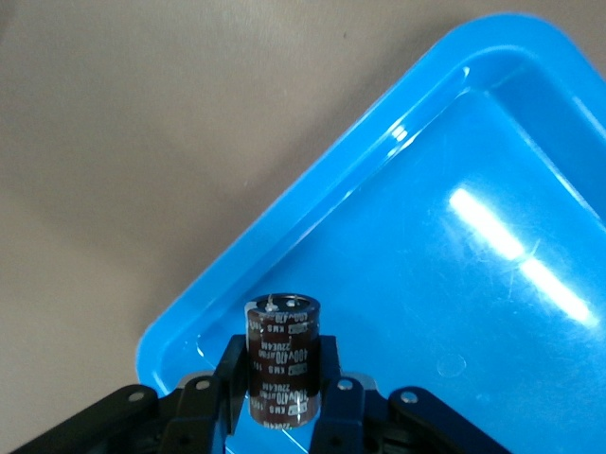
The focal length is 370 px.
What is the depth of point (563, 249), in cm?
18.8
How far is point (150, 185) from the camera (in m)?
0.205
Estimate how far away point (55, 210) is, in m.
0.215
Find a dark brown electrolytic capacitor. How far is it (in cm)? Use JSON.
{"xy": [282, 321], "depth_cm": 13.5}
